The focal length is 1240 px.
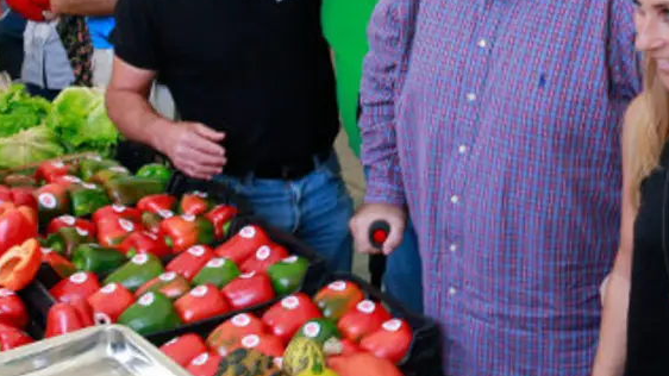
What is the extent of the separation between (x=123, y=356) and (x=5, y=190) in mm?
1137

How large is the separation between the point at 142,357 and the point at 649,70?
1.10m

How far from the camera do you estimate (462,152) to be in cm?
270

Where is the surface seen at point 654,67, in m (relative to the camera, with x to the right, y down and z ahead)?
(0.55, -0.21, 2.21)

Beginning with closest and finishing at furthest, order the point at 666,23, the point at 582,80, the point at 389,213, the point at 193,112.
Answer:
the point at 666,23, the point at 582,80, the point at 389,213, the point at 193,112

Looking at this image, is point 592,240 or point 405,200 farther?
point 405,200

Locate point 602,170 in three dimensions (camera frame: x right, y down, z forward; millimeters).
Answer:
(548, -35, 2602)

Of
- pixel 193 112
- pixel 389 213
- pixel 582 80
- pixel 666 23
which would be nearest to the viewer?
pixel 666 23

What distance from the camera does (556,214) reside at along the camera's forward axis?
2605mm

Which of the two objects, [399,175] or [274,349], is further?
[399,175]

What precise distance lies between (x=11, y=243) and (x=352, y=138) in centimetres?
104

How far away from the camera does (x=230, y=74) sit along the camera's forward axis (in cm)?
352

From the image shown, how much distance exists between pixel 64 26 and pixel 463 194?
8.91 ft

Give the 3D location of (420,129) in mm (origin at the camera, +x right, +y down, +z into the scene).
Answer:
(192, -132, 2811)

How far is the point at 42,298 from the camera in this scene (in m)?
2.96

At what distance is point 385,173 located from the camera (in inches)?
123

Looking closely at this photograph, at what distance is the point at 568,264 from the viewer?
8.68 ft

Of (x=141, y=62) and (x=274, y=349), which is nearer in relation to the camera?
(x=274, y=349)

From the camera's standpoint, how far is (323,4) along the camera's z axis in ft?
11.5

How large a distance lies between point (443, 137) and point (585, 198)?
336 millimetres

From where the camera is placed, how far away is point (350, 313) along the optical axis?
2.75 metres

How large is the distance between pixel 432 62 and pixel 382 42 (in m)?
0.30

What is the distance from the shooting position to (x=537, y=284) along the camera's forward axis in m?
2.67
